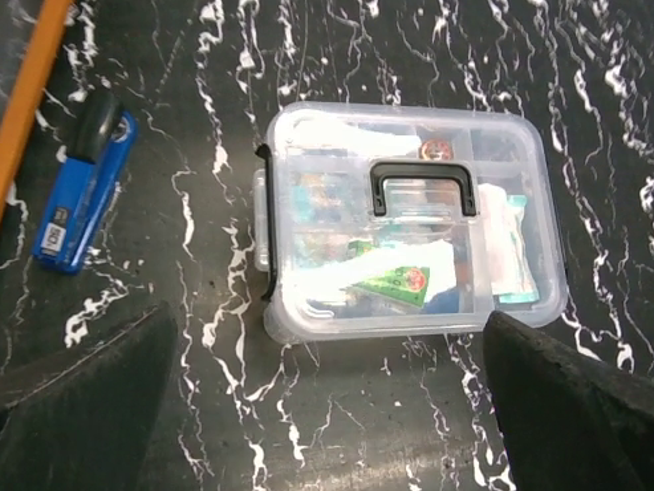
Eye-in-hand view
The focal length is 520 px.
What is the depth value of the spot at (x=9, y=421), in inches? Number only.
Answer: 2.9
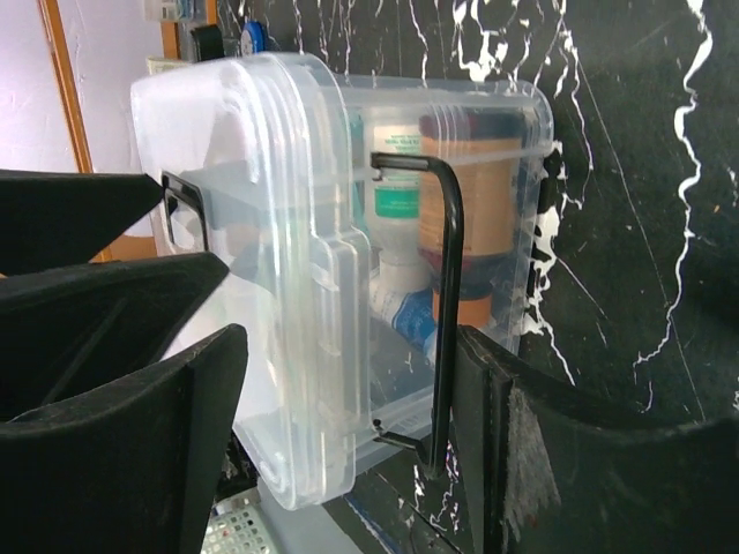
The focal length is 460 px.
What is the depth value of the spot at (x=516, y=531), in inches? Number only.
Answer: 3.2
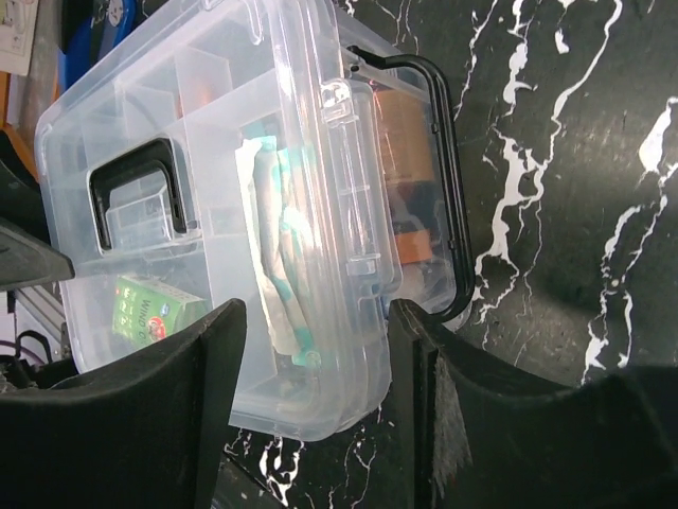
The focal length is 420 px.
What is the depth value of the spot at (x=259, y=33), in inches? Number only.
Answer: 5.4
